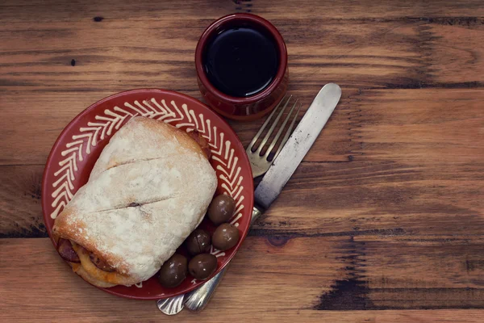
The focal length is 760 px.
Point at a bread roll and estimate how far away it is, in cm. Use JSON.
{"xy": [138, 203], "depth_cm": 56.9}
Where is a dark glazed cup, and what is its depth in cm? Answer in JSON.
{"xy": [248, 102], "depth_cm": 57.2}
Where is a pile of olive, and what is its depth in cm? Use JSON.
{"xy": [202, 246], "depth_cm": 59.2}
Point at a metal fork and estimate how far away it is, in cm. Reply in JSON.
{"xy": [258, 169], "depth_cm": 62.0}
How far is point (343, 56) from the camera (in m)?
0.636
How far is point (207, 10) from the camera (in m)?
0.636
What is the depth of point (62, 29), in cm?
63.6
